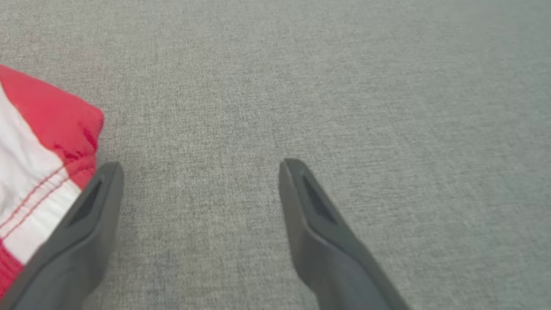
Input: depth check: point 247,143 beyond point 303,9?
Output: No.
Input: Say the depth of point 418,88. Give it in inches. Roughly is fine. Reply in plain English.
Output: Looks like 8 inches.
Input: In this image, which is closer: point 512,270 or point 56,300? Reply in plain English.
Output: Point 56,300 is nearer.
Input: What distance separates point 320,143 from the camera, in inches? Roughly is fine. Reply in plain English.
Output: Around 7 inches.
Input: How far does the camera sit from point 523,189, in inches? Roughly is fine. Reply in plain English.
Output: Roughly 6 inches from the viewpoint.
Input: Measure the straight-line distance from point 247,143 to point 303,9. Give it in inches. Roughly is fine. Reply in plain English.
Output: Somewhere around 4 inches.
Input: If you measured straight from point 523,189 to point 320,143 with a ruler, what would you get, in inches? Roughly is fine. Reply in plain English.
Output: Somewhere around 3 inches.
